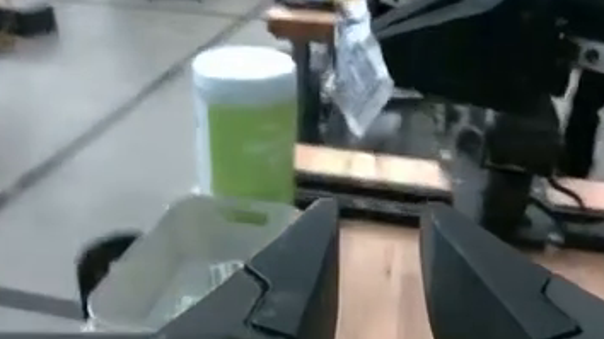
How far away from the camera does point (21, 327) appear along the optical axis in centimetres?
171.3

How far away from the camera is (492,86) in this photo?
0.724 feet

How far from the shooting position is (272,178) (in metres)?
0.588

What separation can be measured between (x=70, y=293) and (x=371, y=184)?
1439 millimetres

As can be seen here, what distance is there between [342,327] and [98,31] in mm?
4509

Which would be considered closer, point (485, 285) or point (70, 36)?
point (485, 285)

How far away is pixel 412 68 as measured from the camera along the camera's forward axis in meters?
0.212

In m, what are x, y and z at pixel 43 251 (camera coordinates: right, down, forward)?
(-0.916, 0.289, 2.037)

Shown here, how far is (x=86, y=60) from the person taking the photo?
391.3 centimetres

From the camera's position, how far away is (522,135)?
597mm

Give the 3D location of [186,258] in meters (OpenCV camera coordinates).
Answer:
(-0.122, 0.094, 0.604)

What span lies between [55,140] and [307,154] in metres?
2.345

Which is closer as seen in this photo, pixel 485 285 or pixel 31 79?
pixel 485 285

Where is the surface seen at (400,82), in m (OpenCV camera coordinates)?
(0.039, -0.034, 0.215)

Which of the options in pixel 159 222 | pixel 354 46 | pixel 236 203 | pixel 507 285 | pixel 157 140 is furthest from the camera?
pixel 157 140

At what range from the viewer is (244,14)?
4.921m

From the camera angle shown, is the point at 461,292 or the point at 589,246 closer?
the point at 461,292

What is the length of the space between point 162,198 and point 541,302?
93.95 inches

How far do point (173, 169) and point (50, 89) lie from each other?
1.344 m

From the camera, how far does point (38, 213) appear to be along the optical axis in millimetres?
2256

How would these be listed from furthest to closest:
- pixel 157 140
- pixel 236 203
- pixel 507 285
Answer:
pixel 157 140 → pixel 236 203 → pixel 507 285

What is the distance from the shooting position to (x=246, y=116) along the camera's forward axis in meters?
0.546

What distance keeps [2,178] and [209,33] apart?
2445 millimetres
